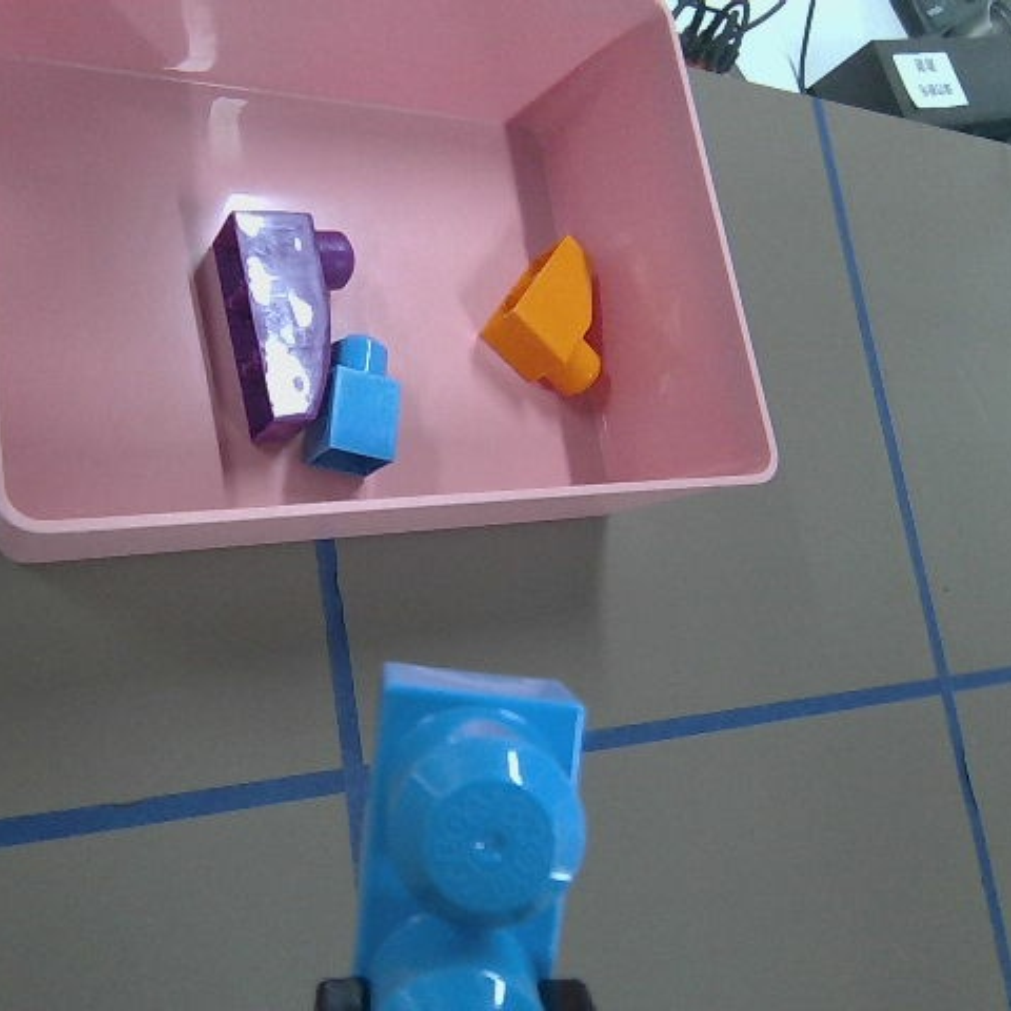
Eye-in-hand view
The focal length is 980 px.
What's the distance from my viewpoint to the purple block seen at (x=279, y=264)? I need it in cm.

42.2 centimetres

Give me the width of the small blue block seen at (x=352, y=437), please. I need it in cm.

3.3 centimetres

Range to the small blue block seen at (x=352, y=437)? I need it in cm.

41.8 centimetres

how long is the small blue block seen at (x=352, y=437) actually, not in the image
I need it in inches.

2.3 inches

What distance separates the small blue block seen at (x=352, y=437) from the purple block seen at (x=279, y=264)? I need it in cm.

8.1 centimetres

